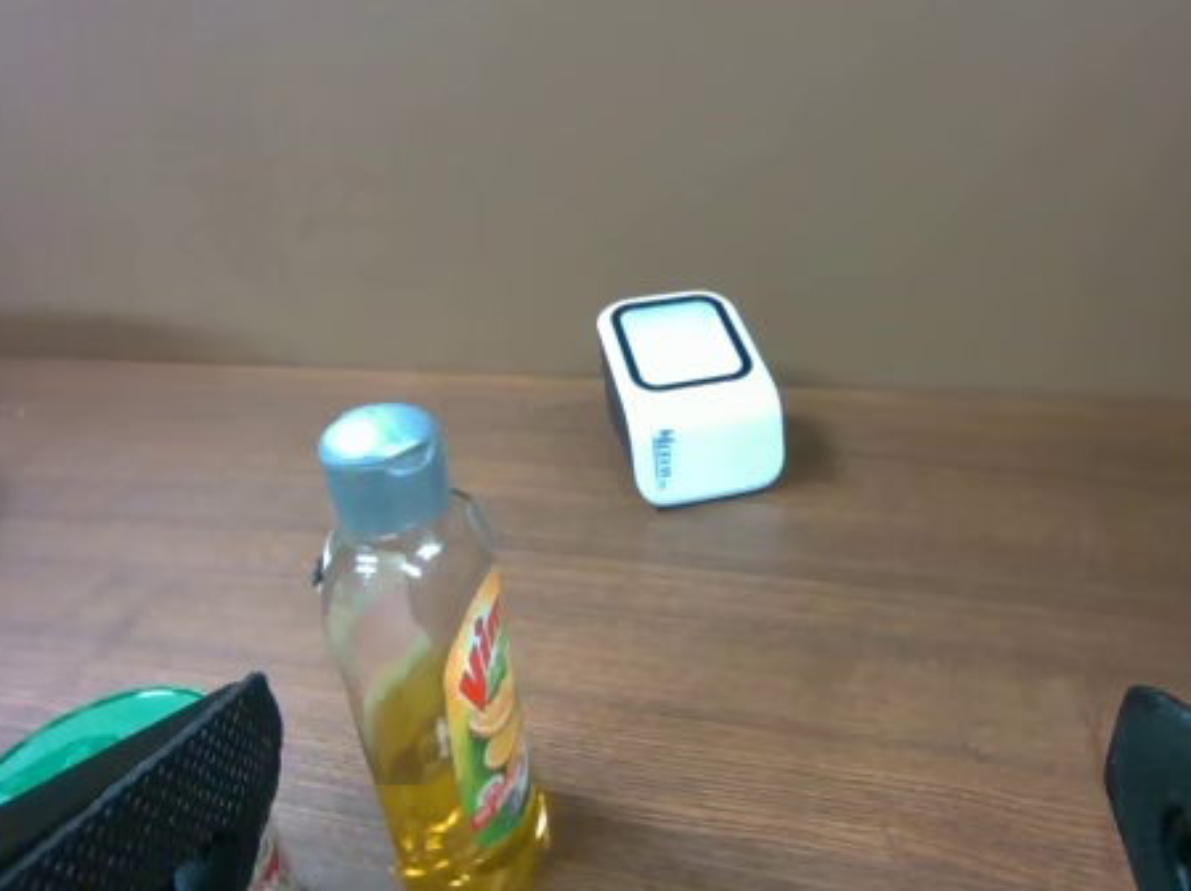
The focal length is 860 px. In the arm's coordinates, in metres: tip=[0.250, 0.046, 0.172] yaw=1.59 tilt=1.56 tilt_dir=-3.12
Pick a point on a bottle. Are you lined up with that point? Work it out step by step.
Bottle: pixel (412, 584)
Going straight down, the gripper lands: below the picture
Error right in the picture ≈ -0.078 m
Error up in the picture ≈ 0.114 m
Picture right, in the arm's axes = (cos(yaw), sin(yaw)) = (cos(1.59), sin(1.59)) = (-0.019, 1.000)
Picture up, in the arm's axes = (-sin(yaw), cos(yaw)) = (-1.000, -0.019)
Move = error right * picture right + error up * picture up = -0.078 * (-0.019, 1.000) + 0.114 * (-1.000, -0.019) = (-0.113, -0.080) m
New position = tip + move = (0.250, 0.046) + (-0.113, -0.080) = (0.137, -0.034) m
Length of the move = sqrt((-0.113)^2 + (-0.080)^2) = 0.138 m
Lined up (within 0.02 m)? 0.138 >= 0.02, so no
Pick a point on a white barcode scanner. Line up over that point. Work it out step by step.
White barcode scanner: pixel (693, 396)
Going straight down, the gripper lands: below the picture
Error right in the picture ≈ -0.009 m
Error up in the picture ≈ 0.369 m
Picture right, in the arm's axes = (cos(yaw), sin(yaw)) = (cos(1.59), sin(1.59)) = (-0.019, 1.000)
Picture up, in the arm's axes = (-sin(yaw), cos(yaw)) = (-1.000, -0.019)
Move = error right * picture right + error up * picture up = -0.009 * (-0.019, 1.000) + 0.369 * (-1.000, -0.019) = (-0.369, -0.016) m
New position = tip + move = (0.250, 0.046) + (-0.369, -0.016) = (-0.119, 0.030) m
Length of the move = sqrt((-0.369)^2 + (-0.016)^2) = 0.369 m
Lined up before moving (within 0.02 m)? 0.369 >= 0.02, so no
